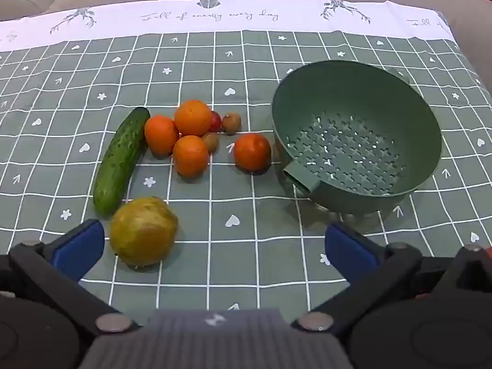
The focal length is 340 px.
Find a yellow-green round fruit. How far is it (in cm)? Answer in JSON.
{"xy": [144, 230], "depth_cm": 28.9}
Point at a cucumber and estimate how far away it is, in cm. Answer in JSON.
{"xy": [120, 159], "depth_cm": 37.5}
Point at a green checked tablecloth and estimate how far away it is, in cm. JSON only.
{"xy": [37, 89], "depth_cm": 51.5}
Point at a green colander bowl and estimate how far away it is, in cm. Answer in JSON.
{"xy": [356, 134], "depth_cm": 42.5}
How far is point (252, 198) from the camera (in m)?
0.370
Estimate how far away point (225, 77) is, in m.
0.505
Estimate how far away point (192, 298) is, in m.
0.299
